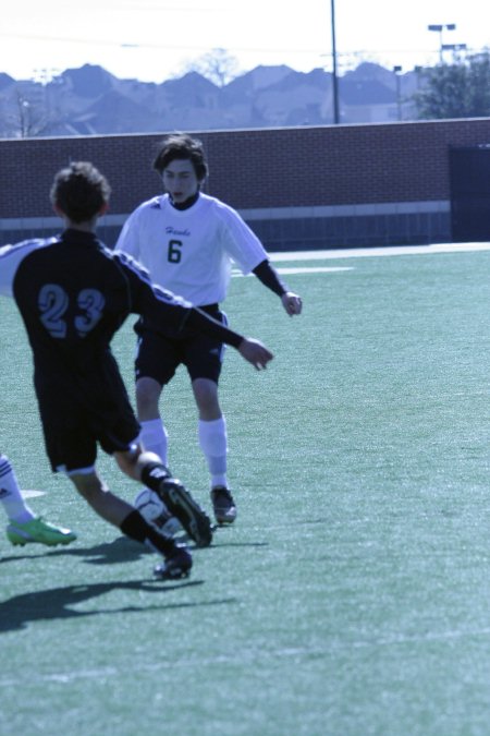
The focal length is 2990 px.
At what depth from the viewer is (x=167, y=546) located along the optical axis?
1180 cm

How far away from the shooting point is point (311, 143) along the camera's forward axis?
229 ft

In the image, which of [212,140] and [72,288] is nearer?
[72,288]

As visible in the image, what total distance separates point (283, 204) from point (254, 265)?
55458 millimetres

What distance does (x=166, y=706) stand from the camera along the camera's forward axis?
28.3ft

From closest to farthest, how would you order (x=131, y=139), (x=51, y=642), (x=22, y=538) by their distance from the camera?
(x=51, y=642) < (x=22, y=538) < (x=131, y=139)

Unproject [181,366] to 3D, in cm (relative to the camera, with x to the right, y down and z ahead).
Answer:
(-63, -1, 2955)

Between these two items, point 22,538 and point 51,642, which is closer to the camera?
point 51,642

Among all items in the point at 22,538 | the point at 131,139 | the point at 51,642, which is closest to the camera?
the point at 51,642

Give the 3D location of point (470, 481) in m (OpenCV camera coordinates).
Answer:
(1.24, 0.62, 16.42)

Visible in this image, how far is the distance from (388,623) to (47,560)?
298 cm

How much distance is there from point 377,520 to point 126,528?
2.68m

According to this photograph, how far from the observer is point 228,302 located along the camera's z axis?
4231 cm

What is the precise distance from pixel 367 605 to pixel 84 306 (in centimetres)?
162

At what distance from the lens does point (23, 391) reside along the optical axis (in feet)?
85.2

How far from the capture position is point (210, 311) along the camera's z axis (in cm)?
1461

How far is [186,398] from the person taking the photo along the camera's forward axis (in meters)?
24.8

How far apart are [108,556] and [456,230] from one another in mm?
57571

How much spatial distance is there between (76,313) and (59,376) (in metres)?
0.32

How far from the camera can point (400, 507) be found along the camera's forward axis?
14930 mm

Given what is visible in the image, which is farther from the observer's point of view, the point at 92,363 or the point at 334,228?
the point at 334,228

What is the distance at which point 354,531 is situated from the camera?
45.2ft

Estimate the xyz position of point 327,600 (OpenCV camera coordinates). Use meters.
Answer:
(0.31, 0.86, 11.09)
